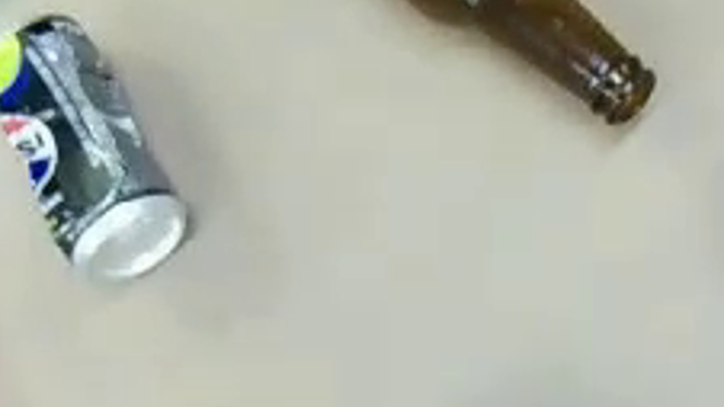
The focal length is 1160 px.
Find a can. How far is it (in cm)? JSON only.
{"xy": [107, 200], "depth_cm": 45.1}
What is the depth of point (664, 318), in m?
0.428
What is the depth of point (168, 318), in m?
0.486
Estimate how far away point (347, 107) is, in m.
0.478
